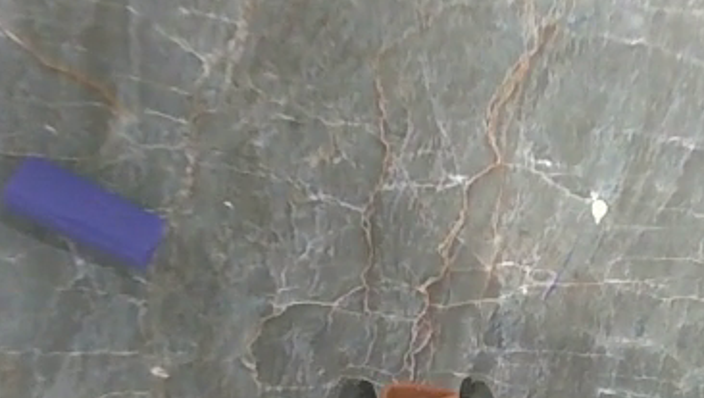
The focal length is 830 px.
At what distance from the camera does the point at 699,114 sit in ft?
0.588

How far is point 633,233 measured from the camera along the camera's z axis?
7.28 inches

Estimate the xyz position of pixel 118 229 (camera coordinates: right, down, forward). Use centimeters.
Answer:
(-4.8, 0.7, 17.8)

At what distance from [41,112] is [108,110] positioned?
0.014 meters

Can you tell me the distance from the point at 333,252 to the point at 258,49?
0.150ft

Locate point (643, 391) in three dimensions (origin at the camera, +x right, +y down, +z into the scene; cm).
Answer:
(7.1, 4.7, 19.3)

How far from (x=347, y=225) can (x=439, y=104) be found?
33 mm

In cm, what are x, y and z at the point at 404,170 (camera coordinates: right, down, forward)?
(1.2, -0.6, 18.3)

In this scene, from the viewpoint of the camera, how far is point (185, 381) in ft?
0.635

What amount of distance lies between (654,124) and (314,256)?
0.081m

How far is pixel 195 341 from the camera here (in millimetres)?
191

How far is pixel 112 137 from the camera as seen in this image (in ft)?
0.597

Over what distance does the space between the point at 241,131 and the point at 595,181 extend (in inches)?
3.06

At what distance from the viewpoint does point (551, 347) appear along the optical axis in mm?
191

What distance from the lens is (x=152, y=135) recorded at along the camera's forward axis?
18.2 cm

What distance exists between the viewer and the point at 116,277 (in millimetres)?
189

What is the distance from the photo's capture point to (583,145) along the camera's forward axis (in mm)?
181

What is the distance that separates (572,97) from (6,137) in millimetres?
119
